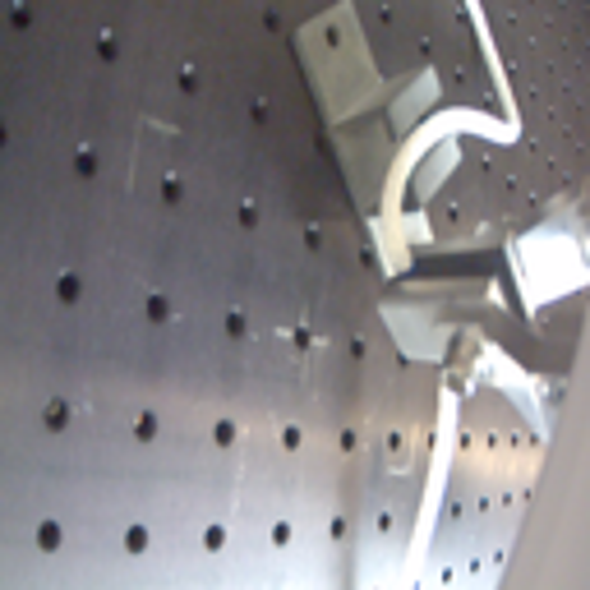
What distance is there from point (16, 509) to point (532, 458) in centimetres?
25.6

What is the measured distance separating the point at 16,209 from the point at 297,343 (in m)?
0.093

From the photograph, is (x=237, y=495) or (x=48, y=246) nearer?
(x=48, y=246)

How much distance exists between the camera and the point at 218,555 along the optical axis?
13.9cm

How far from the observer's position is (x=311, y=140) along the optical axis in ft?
0.512

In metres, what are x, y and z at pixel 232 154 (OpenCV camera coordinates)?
(-0.020, -0.032, 0.139)

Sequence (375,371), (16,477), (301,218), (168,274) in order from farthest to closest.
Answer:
(375,371) → (301,218) → (168,274) → (16,477)

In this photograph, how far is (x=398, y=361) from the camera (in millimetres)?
188

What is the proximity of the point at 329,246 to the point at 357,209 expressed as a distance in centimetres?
1.5

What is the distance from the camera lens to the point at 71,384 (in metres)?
0.113

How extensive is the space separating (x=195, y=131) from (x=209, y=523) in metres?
0.086

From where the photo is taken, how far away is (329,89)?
0.156m

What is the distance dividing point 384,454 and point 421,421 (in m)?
0.022

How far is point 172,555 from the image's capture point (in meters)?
0.130

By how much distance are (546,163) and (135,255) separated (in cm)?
23.6

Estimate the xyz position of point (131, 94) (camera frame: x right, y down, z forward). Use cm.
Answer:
(-4.5, -4.1, 12.1)

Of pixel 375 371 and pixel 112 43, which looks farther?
pixel 375 371

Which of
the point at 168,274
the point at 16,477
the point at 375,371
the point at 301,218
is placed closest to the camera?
the point at 16,477

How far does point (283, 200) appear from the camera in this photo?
150 millimetres

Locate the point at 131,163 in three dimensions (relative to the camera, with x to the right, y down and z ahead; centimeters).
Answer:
(-4.5, -2.7, 12.2)

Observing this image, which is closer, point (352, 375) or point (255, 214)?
point (255, 214)

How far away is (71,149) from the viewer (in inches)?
4.41

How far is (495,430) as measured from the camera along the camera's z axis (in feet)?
0.744
